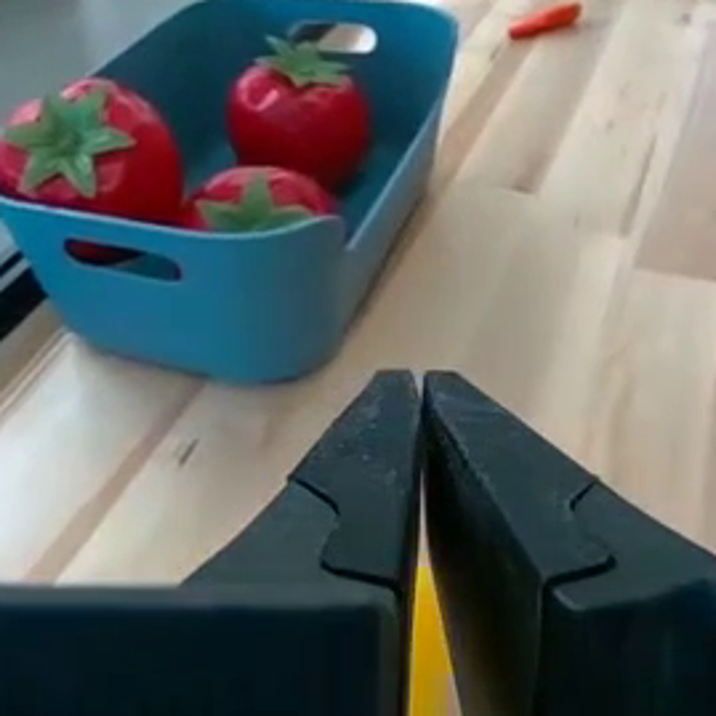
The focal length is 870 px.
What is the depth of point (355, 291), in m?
0.33
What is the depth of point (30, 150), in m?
0.30
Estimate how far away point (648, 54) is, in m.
0.54
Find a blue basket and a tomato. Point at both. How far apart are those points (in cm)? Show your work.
Blue basket: pixel (230, 307), depth: about 28.9 cm
Tomato: pixel (296, 99), depth: about 38.9 cm
Offset across the image: about 9.0 cm
Depth offset = 38.9 - 28.9 = 10.0 cm
Distance = sqrt(offset across the image^2 + depth offset^2) = sqrt(9.0^2 + 10.0^2) = 13.5 cm
